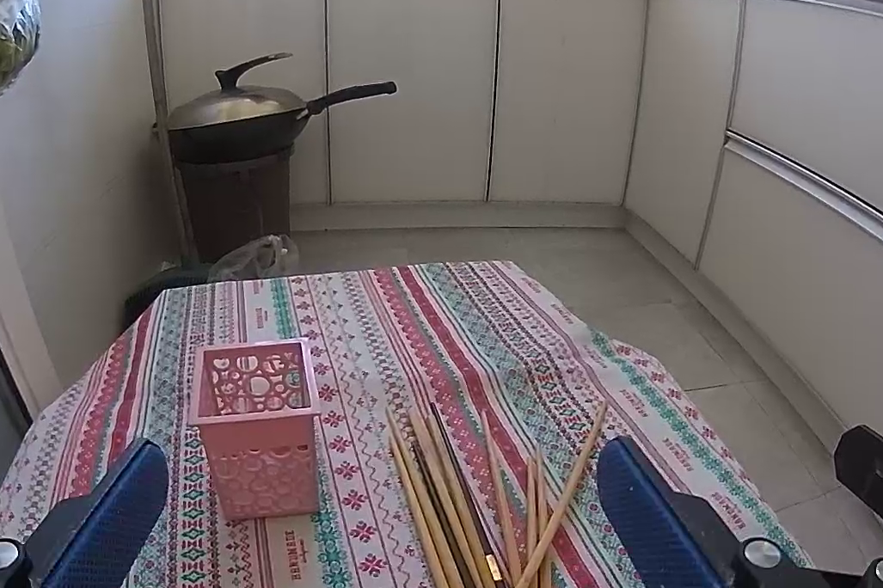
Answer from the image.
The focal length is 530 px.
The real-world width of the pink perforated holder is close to 6.7 cm.
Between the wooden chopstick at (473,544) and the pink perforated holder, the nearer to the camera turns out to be the wooden chopstick.
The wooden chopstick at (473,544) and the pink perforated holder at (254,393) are 18.4 cm apart.
